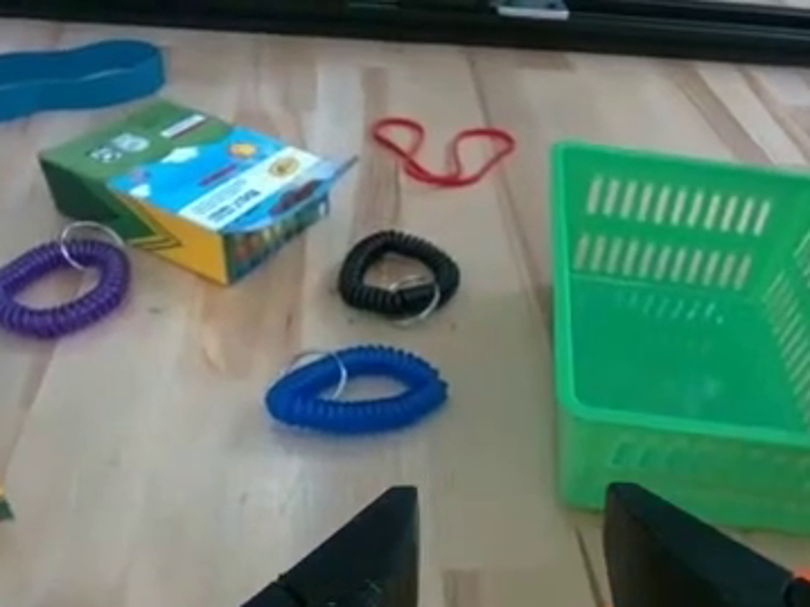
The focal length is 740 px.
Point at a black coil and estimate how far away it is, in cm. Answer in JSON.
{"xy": [405, 303], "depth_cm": 28.9}
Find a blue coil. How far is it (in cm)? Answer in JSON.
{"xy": [298, 405], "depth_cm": 24.3}
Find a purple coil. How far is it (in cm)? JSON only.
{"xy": [43, 323], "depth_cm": 26.3}
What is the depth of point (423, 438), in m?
0.25
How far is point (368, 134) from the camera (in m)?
0.40
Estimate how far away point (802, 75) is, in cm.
53.0
